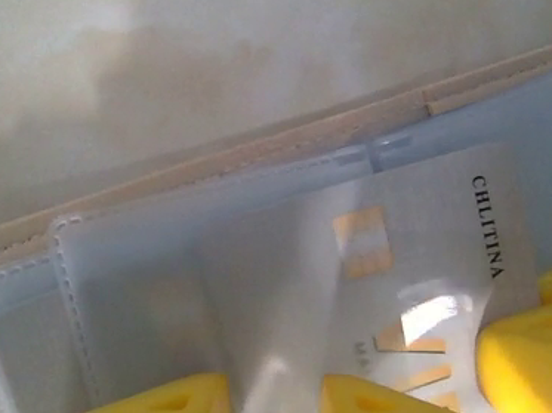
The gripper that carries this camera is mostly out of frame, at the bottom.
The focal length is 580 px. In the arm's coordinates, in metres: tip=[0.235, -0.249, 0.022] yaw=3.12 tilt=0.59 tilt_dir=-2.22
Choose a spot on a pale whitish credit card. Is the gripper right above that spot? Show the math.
Pale whitish credit card: at (370, 277)
Going straight down, the gripper lands at: (268, 399)
Offset right in the image ≈ 0.018 m
Offset up in the image ≈ 0.019 m
Image right, in the arm's axes = (cos(yaw), sin(yaw)) = (cos(3.12), sin(3.12)) = (-1.000, 0.022)
Image up, in the arm's axes = (-sin(yaw), cos(yaw)) = (-0.022, -1.000)
Move = offset right × image right + offset up × image up = 0.018 × (-1.000, 0.022) + 0.019 × (-0.022, -1.000) = (-0.018, -0.019) m
Target = tip + move = (0.235, -0.249) + (-0.018, -0.019) = (0.217, -0.268) m
Distance to move = √((-0.018)² + (-0.019)²) = 0.026 m
Lined up (within 0.02 m)? 0.026 ≥ 0.02, so no
